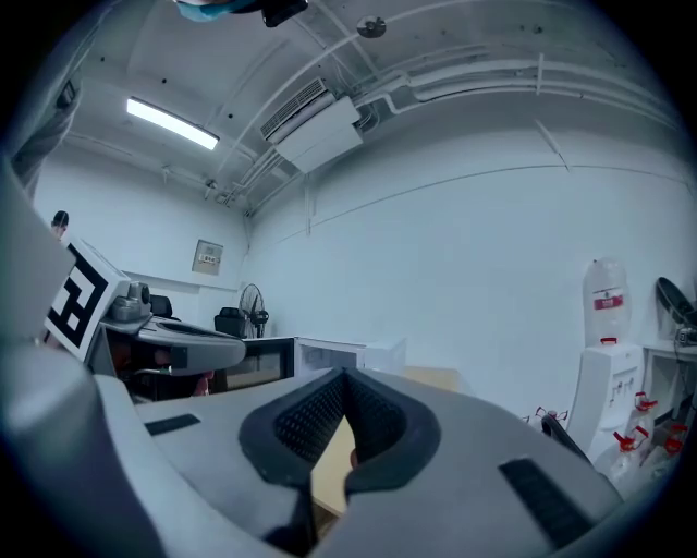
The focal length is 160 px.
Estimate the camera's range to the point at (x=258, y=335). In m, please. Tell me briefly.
The camera is separated from the point at (x=258, y=335) by 1.75 meters.
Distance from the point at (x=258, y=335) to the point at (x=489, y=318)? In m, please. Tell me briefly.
Measured in 3D, the distance from the point at (x=489, y=318) to the point at (x=258, y=335) is 2.15 meters.
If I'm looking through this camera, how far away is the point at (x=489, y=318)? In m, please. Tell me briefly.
The camera sees the point at (x=489, y=318) at a depth of 0.81 meters.
